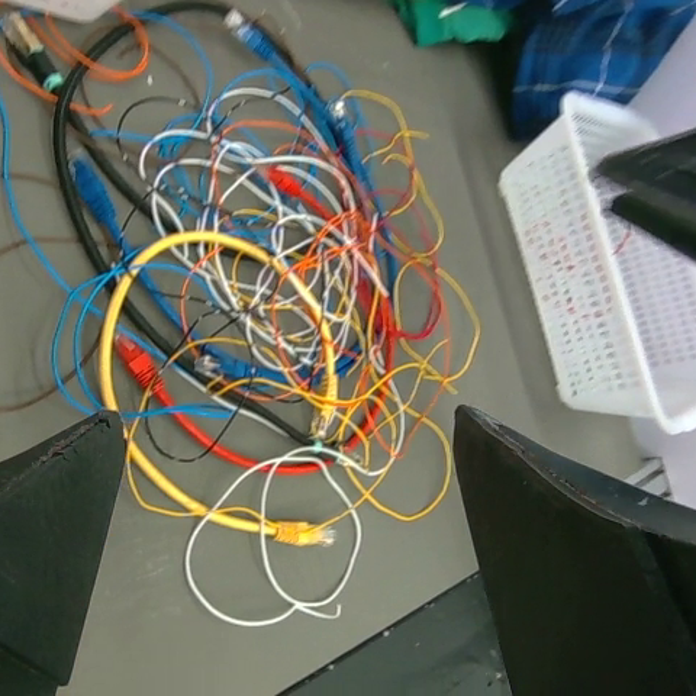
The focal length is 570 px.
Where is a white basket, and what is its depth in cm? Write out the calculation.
Position in the image: (625, 308)
Edge pixels: (562, 103), (658, 424)
Apparent span = sqrt((658 - 562)**2 + (424 - 103)**2) = 335 px
Real span ~ 31.5 cm
Depth = focal length * real span / apparent span = 570 * 31.5 / 335 = 53.6 cm
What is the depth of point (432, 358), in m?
0.497
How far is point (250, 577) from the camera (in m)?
0.342
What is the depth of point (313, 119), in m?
0.467
